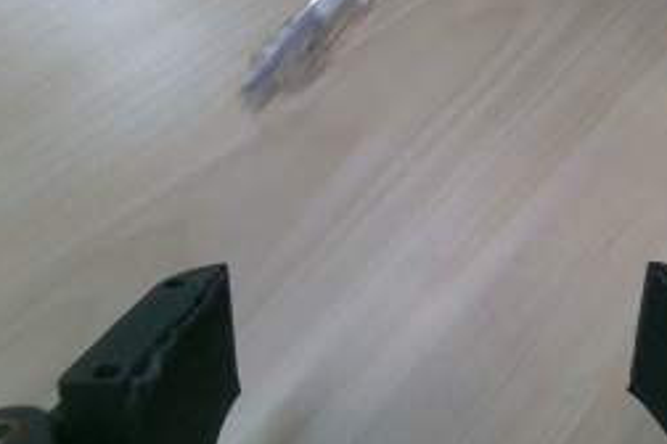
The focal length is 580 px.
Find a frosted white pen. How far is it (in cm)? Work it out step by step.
Pixel: (287, 64)
Edge pixels: (310, 0), (343, 30)
Size in the image = √((343 - 310)² + (30 - 0)²) = 45 px
Real size ≈ 1.5 cm
Distance from the camera = focal length · real size / size in the image = 580 · 1.5 / 45 = 19.3 cm
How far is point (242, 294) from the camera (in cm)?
14.4
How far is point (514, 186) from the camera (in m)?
0.161
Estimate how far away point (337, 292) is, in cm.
14.5
